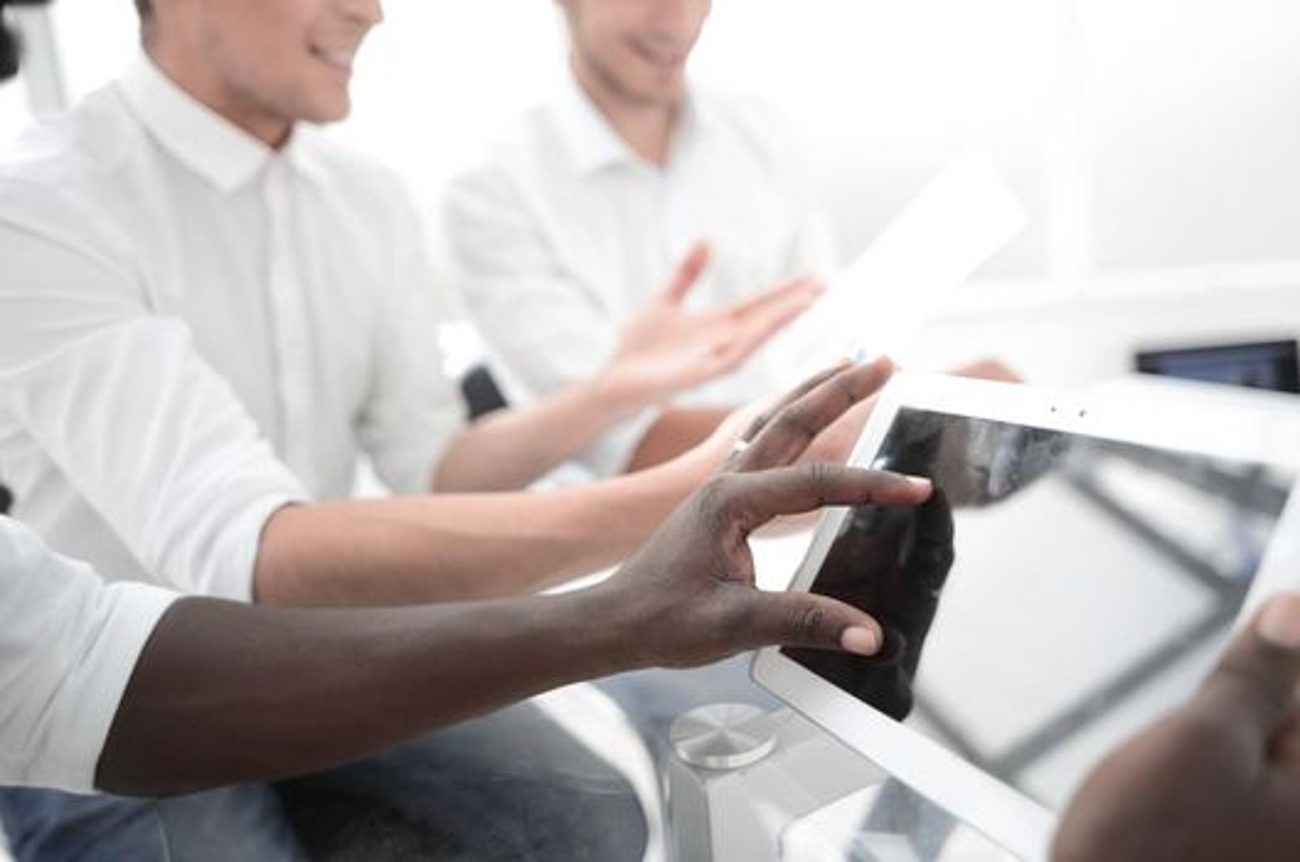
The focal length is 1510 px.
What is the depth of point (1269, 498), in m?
0.78
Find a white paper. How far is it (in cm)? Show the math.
Pixel: (914, 264)
Edge pixels: (801, 373), (1000, 178)
Size in pixels = sqrt((1000 - 801)^2 + (373 - 178)^2) = 279 px
Real size: about 20.1 cm
Distance from the camera = focal length * real size / size in pixels = 1510 * 20.1 / 279 = 108.8 cm
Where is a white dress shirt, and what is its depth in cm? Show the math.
Pixel: (624, 240)
Edge pixels: (456, 284), (806, 185)
Size in pixels = sqrt((806 - 456)^2 + (284 - 185)^2) = 364 px
Real size: about 46.1 cm
Distance from the camera = focal length * real size / size in pixels = 1510 * 46.1 / 364 = 191.2 cm
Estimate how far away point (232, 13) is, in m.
1.27
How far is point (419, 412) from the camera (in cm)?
174.9
